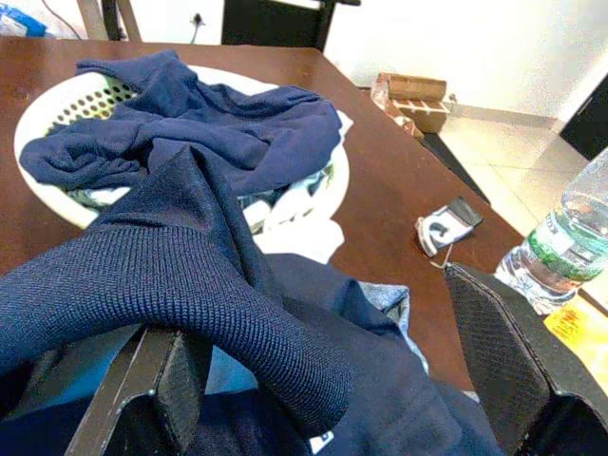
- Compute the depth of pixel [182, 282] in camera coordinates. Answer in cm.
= 8
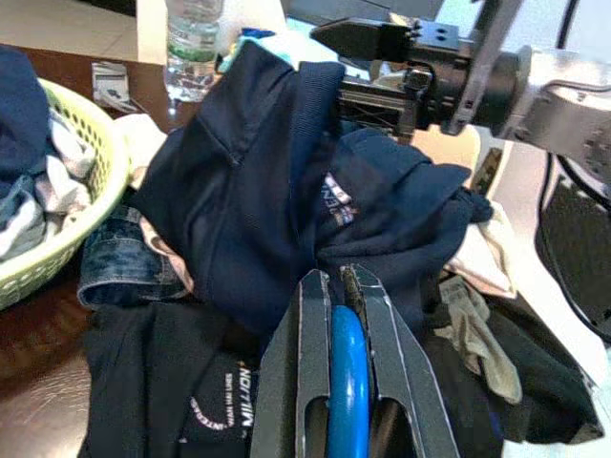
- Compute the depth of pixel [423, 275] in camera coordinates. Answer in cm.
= 32
